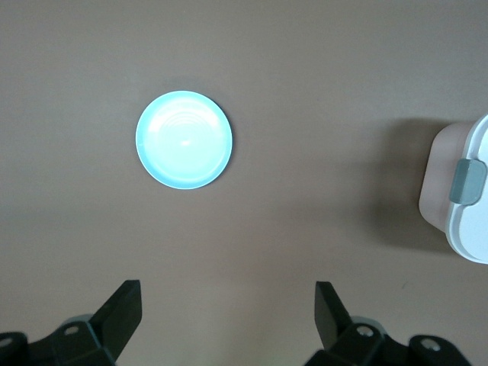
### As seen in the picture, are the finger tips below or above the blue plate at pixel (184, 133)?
below

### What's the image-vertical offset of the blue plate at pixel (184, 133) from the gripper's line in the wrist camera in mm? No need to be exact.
127 millimetres up

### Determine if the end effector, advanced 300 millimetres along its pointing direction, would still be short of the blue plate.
yes

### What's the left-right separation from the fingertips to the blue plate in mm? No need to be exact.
110 millimetres left

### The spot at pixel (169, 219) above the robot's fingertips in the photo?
yes

